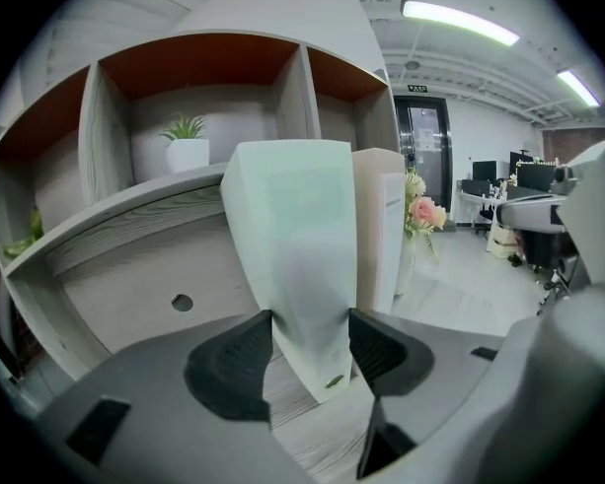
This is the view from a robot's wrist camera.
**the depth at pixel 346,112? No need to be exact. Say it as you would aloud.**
thirty-four centimetres

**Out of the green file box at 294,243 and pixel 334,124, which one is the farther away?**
pixel 334,124

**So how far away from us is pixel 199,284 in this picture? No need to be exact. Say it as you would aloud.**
twenty-eight centimetres

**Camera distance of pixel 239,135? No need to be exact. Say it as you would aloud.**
twenty-four centimetres

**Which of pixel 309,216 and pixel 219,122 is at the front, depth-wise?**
pixel 309,216

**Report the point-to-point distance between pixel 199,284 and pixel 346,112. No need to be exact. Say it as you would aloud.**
fifty-nine centimetres

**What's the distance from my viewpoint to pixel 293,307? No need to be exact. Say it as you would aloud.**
seven centimetres

